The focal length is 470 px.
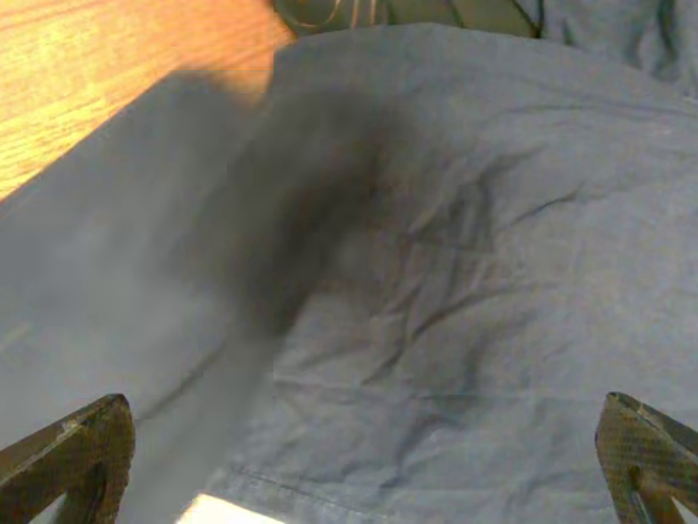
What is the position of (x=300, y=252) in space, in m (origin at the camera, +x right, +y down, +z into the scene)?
(-0.028, -0.005, 0.274)

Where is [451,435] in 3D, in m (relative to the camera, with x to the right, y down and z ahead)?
(0.053, 0.090, 0.244)

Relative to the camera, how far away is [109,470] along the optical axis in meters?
0.09

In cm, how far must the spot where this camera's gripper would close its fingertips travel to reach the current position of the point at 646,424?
5.1

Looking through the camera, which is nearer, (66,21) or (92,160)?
(92,160)

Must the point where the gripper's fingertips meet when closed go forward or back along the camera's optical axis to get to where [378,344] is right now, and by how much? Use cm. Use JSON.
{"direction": "forward", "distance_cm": 16.4}

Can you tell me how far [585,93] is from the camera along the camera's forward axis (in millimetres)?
260

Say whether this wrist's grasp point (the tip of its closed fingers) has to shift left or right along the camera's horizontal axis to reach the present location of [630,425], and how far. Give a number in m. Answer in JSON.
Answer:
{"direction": "right", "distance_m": 0.047}

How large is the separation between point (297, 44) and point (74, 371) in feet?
0.77

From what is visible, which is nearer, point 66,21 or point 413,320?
point 413,320

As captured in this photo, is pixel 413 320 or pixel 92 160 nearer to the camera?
pixel 413 320

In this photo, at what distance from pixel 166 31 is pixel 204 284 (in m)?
0.17

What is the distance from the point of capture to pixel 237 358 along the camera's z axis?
0.856 feet

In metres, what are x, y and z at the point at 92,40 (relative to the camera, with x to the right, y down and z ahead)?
(-0.168, -0.145, 0.310)

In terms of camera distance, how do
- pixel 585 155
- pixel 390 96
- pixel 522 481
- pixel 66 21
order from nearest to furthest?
1. pixel 522 481
2. pixel 585 155
3. pixel 390 96
4. pixel 66 21

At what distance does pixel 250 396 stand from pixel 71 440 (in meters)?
0.18

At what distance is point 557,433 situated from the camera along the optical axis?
0.23 metres

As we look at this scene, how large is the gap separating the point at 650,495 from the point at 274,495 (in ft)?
0.68

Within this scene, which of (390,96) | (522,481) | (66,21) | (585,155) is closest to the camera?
(522,481)

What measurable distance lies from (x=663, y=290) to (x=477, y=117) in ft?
0.44

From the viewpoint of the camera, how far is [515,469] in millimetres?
236

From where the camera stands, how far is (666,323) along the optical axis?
8.96 inches

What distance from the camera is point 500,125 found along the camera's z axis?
0.864 ft

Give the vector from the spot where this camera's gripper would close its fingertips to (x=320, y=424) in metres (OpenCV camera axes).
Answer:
(-0.017, 0.052, 0.156)

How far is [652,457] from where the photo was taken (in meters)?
0.07

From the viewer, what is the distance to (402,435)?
24.7 centimetres

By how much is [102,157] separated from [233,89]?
0.09m
